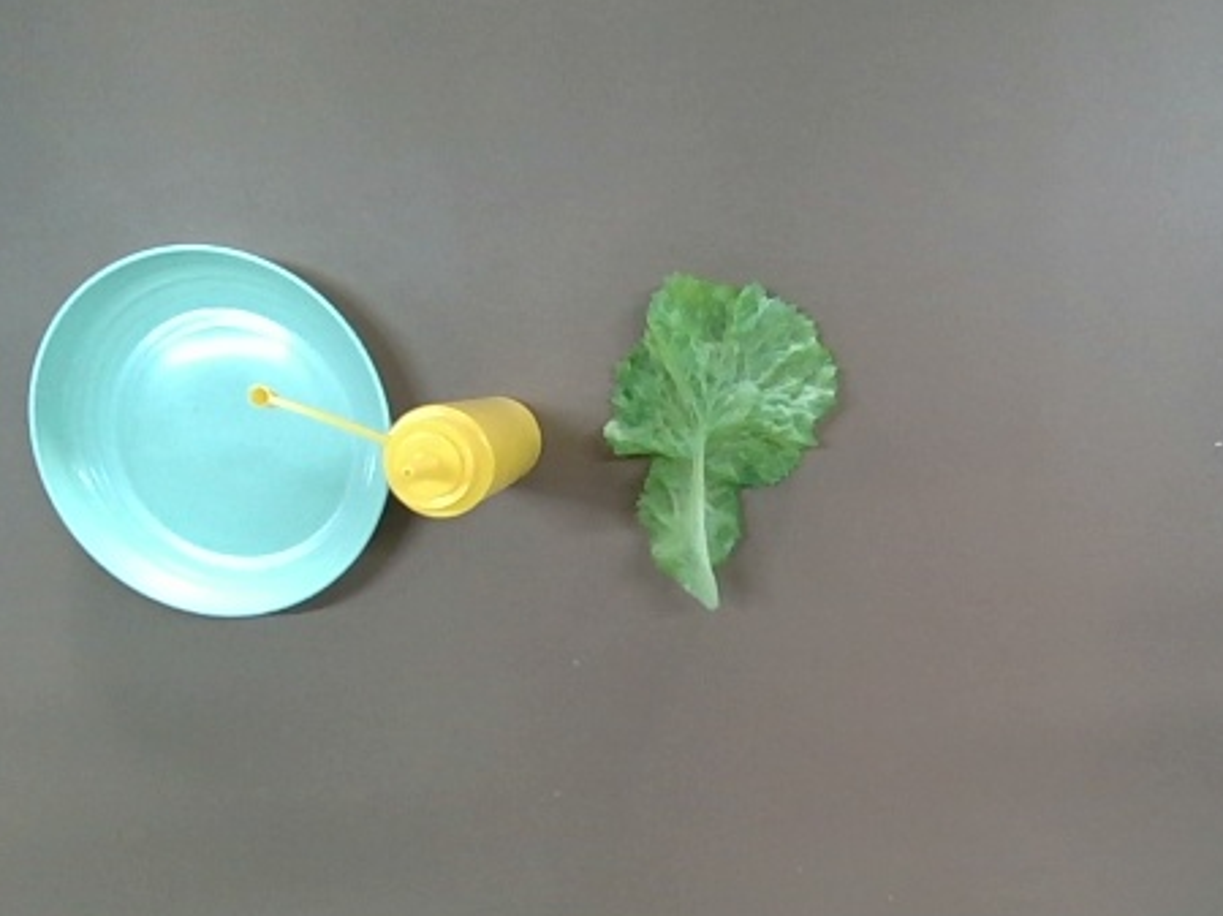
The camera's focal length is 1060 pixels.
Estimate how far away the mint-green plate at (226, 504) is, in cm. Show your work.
Physical size ≈ 19.7 cm
Edges: (209, 248), (209, 612)
Apparent size = 612 - 248 = 364 px
Depth = focal length · physical size / apparent size = 1060 · 19.7 / 364 = 57.4 cm
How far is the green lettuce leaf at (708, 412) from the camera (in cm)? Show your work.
Physical size ≈ 14.0 cm
Edges: (642, 523), (776, 299)
Apparent size = √((776 - 642)² + (523 - 299)²) = 261 px
Depth = focal length · physical size / apparent size = 1060 · 14.0 / 261 = 56.9 cm
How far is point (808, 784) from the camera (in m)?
0.629
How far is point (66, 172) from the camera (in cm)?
56.1
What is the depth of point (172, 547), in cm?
59.5
